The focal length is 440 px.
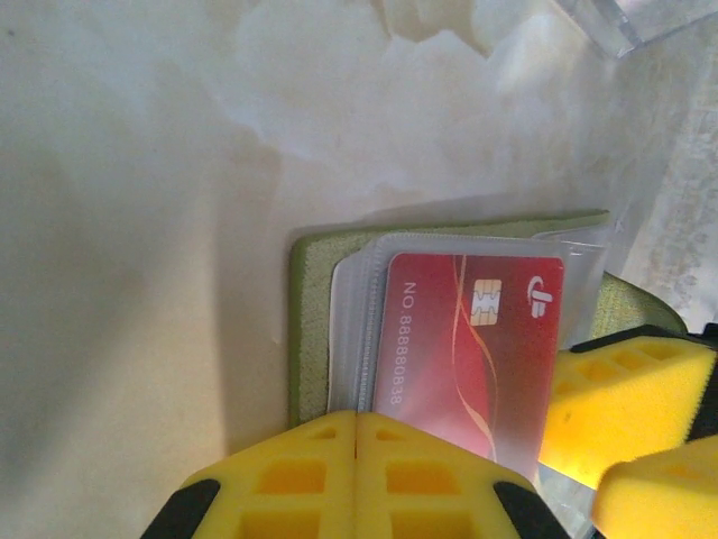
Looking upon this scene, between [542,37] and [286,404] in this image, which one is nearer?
[286,404]

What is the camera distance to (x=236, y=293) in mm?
73

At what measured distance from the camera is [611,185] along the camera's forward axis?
0.184 meters

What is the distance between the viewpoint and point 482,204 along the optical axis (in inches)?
4.67

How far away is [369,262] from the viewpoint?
0.089 metres

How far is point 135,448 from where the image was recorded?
0.067m

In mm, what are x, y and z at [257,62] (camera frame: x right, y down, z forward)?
(-14, -32, 67)

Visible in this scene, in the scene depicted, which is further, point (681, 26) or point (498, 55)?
point (681, 26)

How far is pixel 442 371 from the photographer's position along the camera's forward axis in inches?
3.98

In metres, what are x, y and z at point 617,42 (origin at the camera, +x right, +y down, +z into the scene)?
(0.090, -0.078, 0.147)

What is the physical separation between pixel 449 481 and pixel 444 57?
8.4 centimetres

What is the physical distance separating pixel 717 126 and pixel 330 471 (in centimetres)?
36.8

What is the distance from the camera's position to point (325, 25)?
0.073m

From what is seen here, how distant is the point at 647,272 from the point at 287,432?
259mm

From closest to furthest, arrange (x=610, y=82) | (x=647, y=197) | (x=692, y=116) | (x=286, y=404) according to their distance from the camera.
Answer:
(x=286, y=404)
(x=610, y=82)
(x=647, y=197)
(x=692, y=116)

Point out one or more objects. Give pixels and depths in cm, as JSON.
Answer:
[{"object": "red credit card", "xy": [471, 348], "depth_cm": 10.4}]

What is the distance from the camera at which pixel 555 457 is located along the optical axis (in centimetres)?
12.7

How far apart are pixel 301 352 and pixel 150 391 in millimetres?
27
